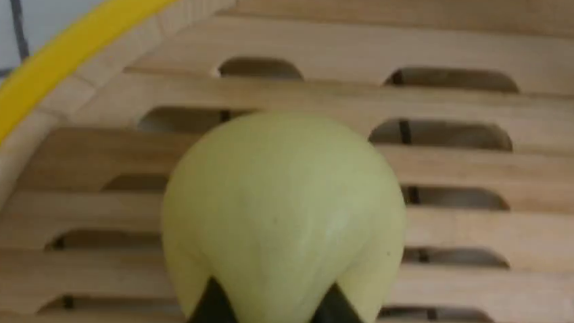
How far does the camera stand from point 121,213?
12.7 centimetres

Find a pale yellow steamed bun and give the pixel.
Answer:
(280, 213)

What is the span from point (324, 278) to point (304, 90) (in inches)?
2.20

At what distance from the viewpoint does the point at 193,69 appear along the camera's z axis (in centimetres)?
13.1

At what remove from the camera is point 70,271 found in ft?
0.410

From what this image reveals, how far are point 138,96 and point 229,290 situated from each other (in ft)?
0.186

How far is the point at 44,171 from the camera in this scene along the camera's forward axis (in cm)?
12.4

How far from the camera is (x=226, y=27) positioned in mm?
132

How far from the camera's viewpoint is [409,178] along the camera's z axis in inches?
5.50

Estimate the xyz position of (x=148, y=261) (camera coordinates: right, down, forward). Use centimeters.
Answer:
(-2.9, 2.1, 12.7)

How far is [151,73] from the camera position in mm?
130

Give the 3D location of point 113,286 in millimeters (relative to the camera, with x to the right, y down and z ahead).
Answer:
(-36, 26, 126)

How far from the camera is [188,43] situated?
131mm
